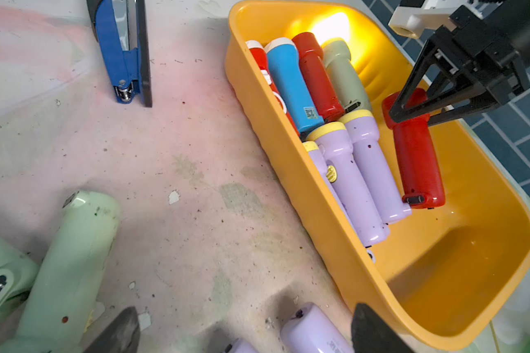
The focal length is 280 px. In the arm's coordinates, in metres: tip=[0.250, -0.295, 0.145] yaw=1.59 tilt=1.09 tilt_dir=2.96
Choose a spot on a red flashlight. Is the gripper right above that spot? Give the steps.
Red flashlight: at (417, 162)
Where the gripper would land: (179, 329)
Gap right in the picture ≈ 0.219 m
Gap up in the picture ≈ 0.141 m
Picture right, in the arm's axes = (cos(yaw), sin(yaw)) = (cos(1.59), sin(1.59)) = (-0.019, 1.000)
Picture up, in the arm's axes = (-sin(yaw), cos(yaw)) = (-1.000, -0.019)
Move = gap right × picture right + gap up × picture up = 0.219 × (-0.019, 1.000) + 0.141 × (-1.000, -0.019) = (-0.145, 0.216) m
New position = tip + move = (0.250, -0.295) + (-0.145, 0.216) = (0.105, -0.079) m
Length of the move = √((-0.145)² + 0.216²) = 0.260 m
Lined up (within 0.02 m)? 0.260 ≥ 0.02, so no
